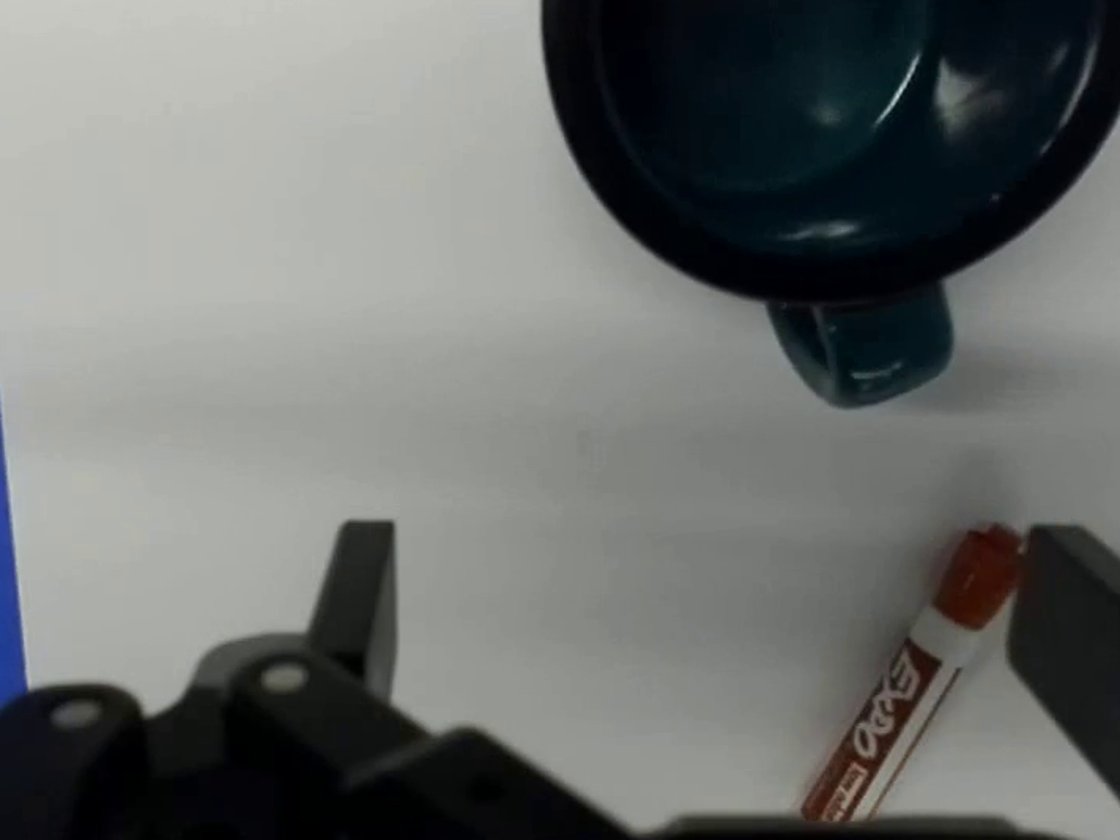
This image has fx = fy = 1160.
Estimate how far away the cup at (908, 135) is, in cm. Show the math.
True size ≈ 9.9 cm
Endpoints: (563, 135), (1108, 135)
Size in the image = 1108 − 563 = 545 px
Depth = focal length × true size / size in the image = 1160 × 9.9 / 545 = 21.1 cm
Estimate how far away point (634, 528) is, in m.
0.32
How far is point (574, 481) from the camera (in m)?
0.32
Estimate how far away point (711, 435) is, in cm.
31.3
